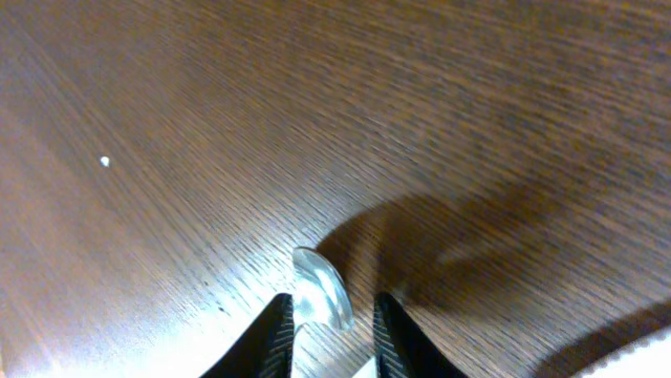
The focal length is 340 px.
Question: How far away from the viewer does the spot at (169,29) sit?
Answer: about 5.3 in

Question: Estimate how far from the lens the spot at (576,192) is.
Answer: about 2.8 in

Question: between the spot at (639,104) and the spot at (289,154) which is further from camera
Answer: the spot at (289,154)

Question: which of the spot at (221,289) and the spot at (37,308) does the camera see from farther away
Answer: the spot at (37,308)

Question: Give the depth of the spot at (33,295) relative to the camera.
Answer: about 11.5 in

